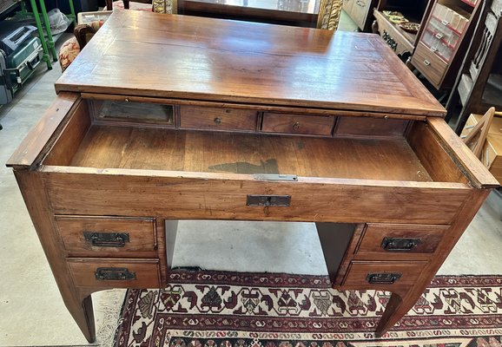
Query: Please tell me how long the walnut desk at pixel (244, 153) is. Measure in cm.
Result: Roughly 129.0 centimetres.
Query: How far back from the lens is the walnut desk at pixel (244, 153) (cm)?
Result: I'd say 147.3 centimetres.
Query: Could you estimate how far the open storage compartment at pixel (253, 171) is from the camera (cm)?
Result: Somewhere near 141.3 centimetres.
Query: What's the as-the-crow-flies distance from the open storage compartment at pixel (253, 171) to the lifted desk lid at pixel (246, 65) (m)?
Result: Straight line: 0.368 metres.
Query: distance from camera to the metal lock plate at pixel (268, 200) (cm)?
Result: 130.2 centimetres, roughly.
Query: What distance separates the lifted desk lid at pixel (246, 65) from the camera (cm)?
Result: Maybe 158.8 centimetres.
